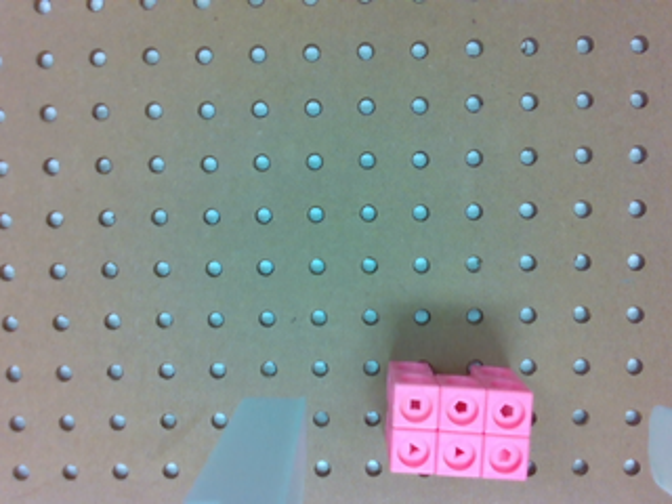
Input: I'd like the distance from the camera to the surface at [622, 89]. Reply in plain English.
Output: The depth is 0.300 m.
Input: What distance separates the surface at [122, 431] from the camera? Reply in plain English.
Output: The camera is 0.321 m from the surface at [122, 431].
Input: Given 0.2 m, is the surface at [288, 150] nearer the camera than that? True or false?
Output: false
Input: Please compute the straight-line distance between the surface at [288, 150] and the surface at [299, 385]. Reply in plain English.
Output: Close to 0.115 m.
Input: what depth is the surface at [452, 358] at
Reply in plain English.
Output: 0.313 m, roughly.
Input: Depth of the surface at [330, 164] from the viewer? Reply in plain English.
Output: It's 0.307 m away.
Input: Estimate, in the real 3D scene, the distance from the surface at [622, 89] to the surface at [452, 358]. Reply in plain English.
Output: roughly 0.148 m
